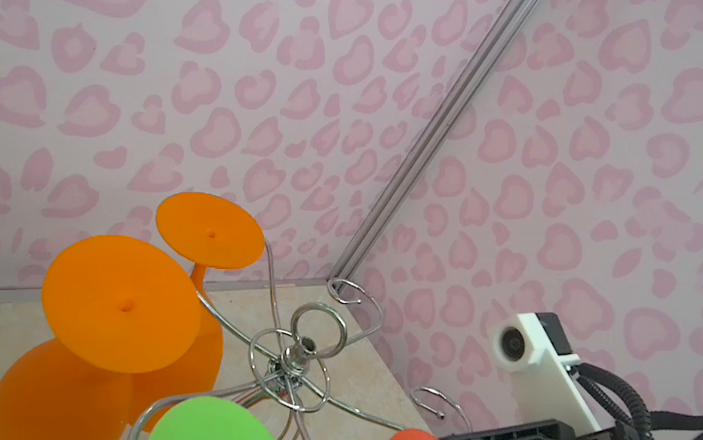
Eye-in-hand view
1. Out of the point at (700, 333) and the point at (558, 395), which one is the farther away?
point at (700, 333)
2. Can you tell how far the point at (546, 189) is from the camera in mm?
823
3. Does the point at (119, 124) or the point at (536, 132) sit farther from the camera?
point at (536, 132)
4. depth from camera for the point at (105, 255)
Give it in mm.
263
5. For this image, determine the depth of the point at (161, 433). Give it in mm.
202
